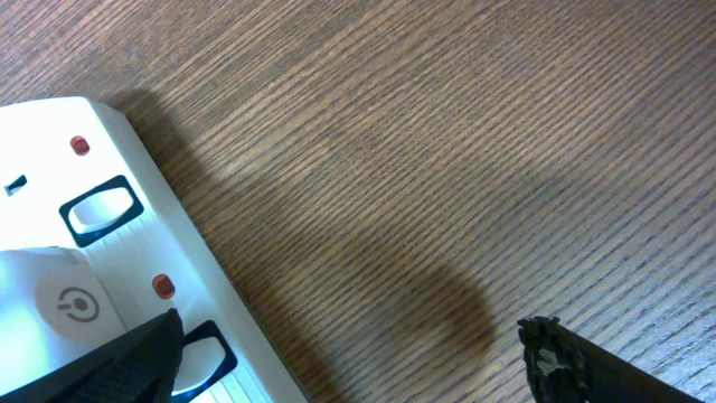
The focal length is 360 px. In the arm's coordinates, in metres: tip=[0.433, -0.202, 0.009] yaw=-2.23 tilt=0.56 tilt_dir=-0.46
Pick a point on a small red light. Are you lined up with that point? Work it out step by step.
Small red light: pixel (81, 147)
Where the gripper would land: (362, 316)
Gap right in the image ≈ -0.089 m
Gap up in the image ≈ 0.053 m
Image right, in the arm's axes = (cos(yaw), sin(yaw)) = (cos(-2.23), sin(-2.23)) = (-0.612, -0.790)
Image up, in the arm's axes = (-sin(yaw), cos(yaw)) = (0.790, -0.612)
Move = gap right × image right + gap up × image up = -0.089 × (-0.612, -0.790) + 0.053 × (0.790, -0.612) = (0.096, 0.038) m
Target = tip + move = (0.433, -0.202) + (0.096, 0.038) = (0.529, -0.164) m
Distance to move = √(0.096² + 0.038²) = 0.103 m
Lined up (within 0.02 m)? 0.103 ≥ 0.02, so no
